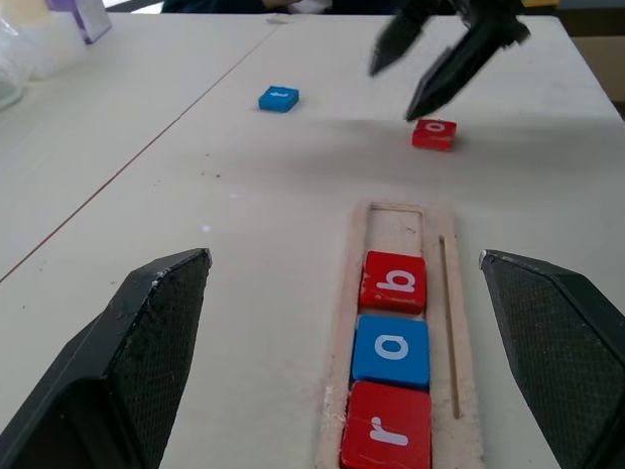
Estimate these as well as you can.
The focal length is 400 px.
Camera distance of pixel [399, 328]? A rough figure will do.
About 7 inches

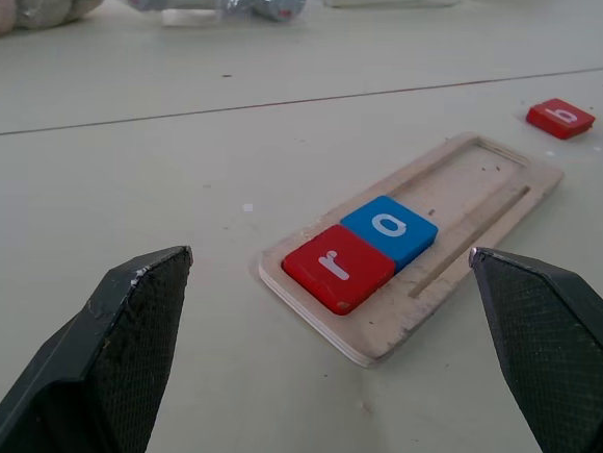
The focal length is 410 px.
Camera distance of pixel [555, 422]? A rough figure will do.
About 3 inches

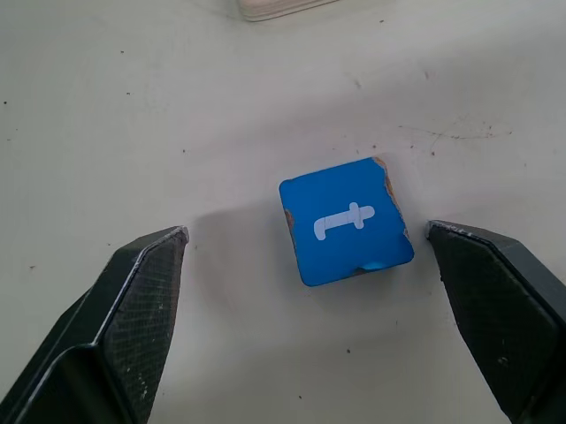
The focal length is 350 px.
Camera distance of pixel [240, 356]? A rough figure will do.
About 4 inches

